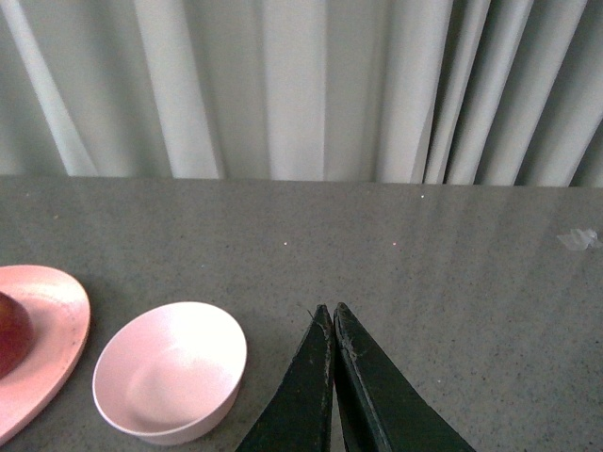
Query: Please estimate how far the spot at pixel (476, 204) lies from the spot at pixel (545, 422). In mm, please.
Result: 349 mm or so.
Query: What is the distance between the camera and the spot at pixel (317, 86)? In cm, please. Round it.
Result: 53 cm, roughly.
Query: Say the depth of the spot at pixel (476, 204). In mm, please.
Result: It's roughly 582 mm from the lens.
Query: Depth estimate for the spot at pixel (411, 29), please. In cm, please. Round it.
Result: 48 cm from the camera.
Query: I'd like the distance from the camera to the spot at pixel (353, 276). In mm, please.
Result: About 443 mm from the camera.
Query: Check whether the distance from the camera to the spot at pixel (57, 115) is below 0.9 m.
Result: yep
